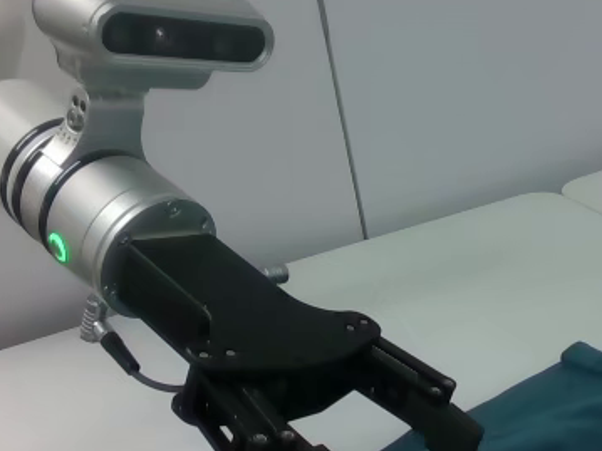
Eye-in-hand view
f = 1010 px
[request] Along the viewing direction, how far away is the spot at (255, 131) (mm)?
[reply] 846
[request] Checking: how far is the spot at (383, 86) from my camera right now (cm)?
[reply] 86.1
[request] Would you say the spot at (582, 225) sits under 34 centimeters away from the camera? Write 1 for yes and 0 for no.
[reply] 0
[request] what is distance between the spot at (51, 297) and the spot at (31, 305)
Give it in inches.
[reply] 0.7
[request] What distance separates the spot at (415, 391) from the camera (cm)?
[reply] 39.1
